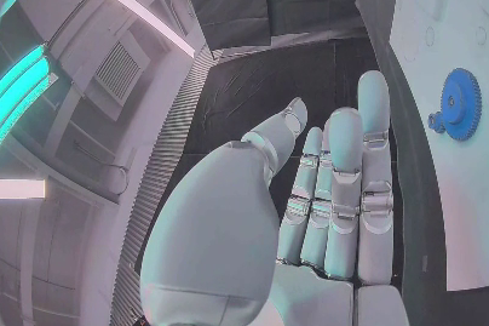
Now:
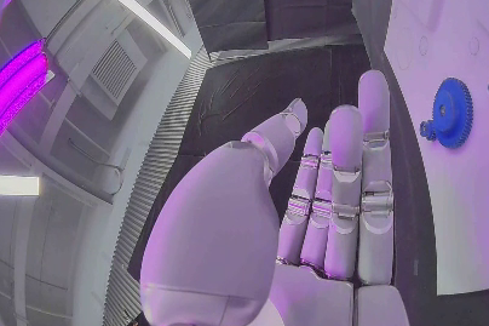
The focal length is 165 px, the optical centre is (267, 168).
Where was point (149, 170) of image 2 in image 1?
[153, 168]
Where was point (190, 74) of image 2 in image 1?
[193, 73]
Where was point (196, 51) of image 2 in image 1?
[199, 50]
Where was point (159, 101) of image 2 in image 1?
[163, 100]
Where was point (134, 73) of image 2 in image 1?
[138, 73]
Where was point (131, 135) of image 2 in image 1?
[136, 135]
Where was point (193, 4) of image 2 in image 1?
[194, 2]
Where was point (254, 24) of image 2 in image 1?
[257, 21]
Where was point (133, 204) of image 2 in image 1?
[139, 203]
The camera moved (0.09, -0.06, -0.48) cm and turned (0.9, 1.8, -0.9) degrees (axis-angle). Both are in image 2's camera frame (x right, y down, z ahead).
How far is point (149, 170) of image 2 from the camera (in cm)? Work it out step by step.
Same point in image 1: (153, 168)
Lens distortion: too large to triangulate
Estimated depth ≈ 116.9 cm
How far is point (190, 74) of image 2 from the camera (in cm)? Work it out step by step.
Same point in image 1: (193, 73)
Lens distortion: too large to triangulate
Estimated depth ≈ 159.4 cm
